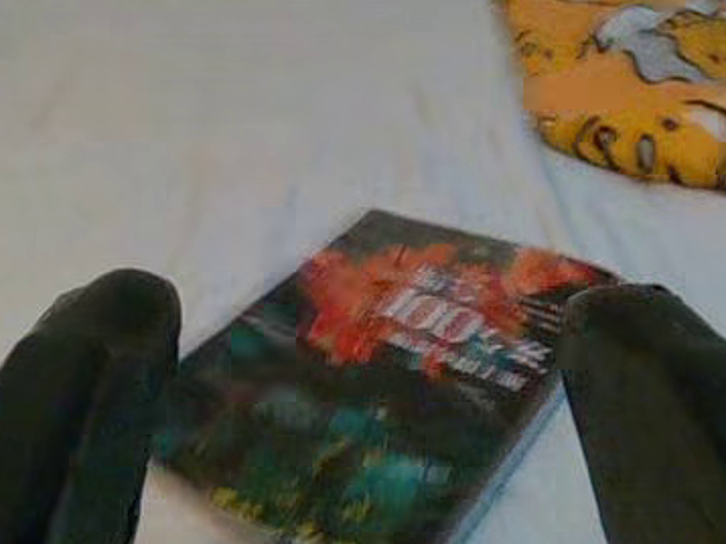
Comparing point (420,467) with point (408,252), the nearer to the camera is point (420,467).
The distance from the camera to point (366,120) is 59.5 cm.
From the viewpoint of this photo, point (284,187) is 51.5 cm away.
A string stretched from point (88,262) to point (284,187) would measure 13.2 cm.
